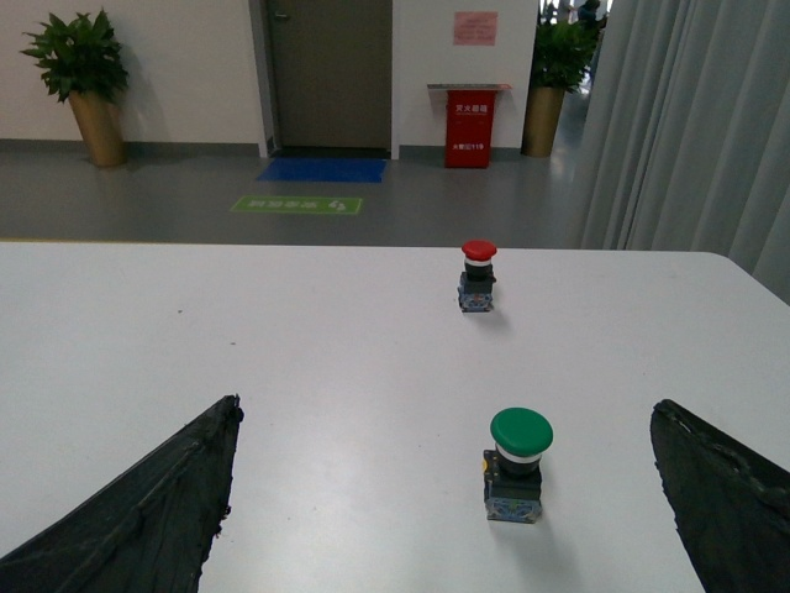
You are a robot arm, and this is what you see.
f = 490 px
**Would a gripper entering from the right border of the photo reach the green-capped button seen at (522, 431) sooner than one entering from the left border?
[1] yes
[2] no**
1

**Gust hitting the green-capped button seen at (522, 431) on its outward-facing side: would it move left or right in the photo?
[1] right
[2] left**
2

